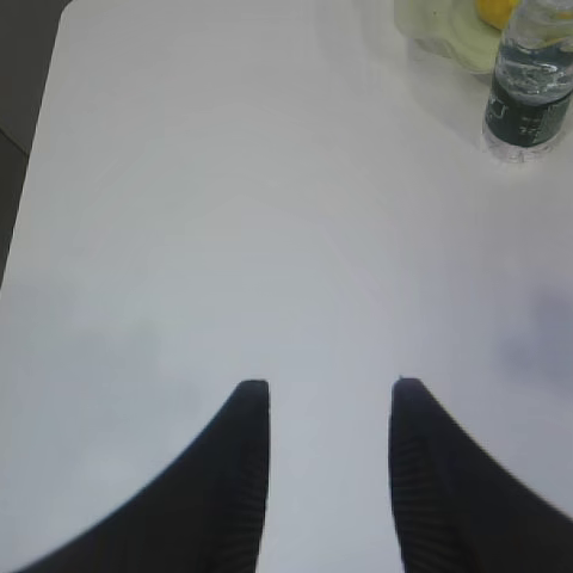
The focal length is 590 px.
From the fingertips, the distance to the bottle located at (547, 35) comes to 13.8 inches.
